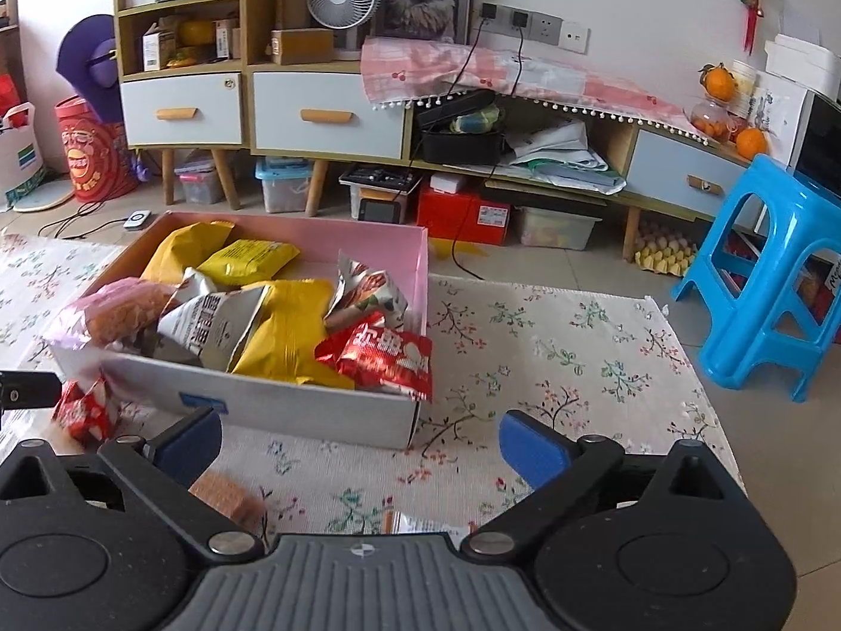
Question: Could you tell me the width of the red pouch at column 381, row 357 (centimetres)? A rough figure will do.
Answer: ~4 centimetres

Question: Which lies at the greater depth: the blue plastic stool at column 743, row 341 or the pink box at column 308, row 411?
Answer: The blue plastic stool

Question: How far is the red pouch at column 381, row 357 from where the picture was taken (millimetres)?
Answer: ~234 millimetres

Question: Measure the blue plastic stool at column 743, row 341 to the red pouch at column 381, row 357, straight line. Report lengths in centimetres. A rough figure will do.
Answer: ~89 centimetres

